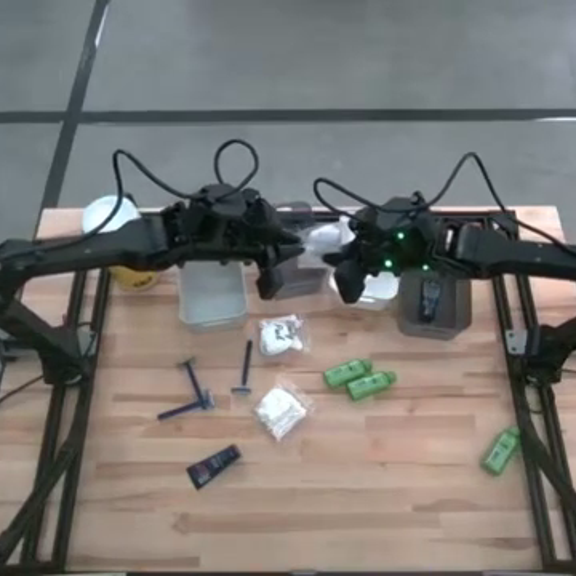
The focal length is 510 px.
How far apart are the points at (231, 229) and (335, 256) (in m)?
0.191
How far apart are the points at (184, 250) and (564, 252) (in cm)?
52.0
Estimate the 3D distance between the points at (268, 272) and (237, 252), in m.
0.058
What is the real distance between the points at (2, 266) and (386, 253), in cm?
54.3
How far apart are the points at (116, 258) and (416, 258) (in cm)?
44.0
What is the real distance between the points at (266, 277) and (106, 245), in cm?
23.4
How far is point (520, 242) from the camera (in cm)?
71.5
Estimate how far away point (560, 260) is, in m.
0.684
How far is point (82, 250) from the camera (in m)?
0.690
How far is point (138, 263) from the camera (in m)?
0.718
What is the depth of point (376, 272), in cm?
83.8
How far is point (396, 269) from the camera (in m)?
0.810
